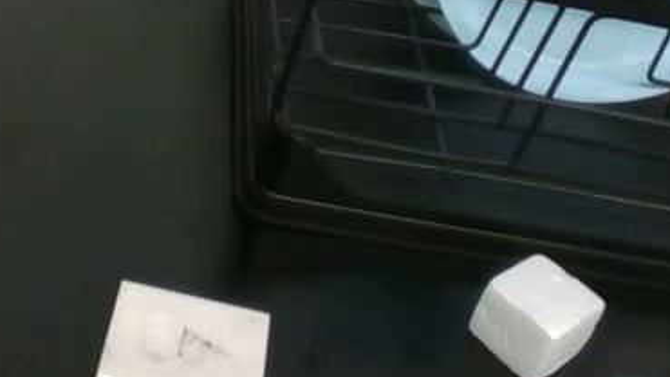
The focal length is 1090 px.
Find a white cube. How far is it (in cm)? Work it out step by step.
Position in the image: (537, 314)
Opposite edges: (491, 279), (577, 353)
Size in pixels = √((577 − 491)² + (353 − 279)²) = 113 px
Actual size ≈ 4.5 cm
Distance from the camera = focal length × actual size ÷ size in pixels = 1090 × 4.5 ÷ 113 = 43.4 cm
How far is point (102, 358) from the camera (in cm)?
35.6
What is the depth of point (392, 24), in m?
0.595
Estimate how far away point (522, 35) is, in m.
0.564
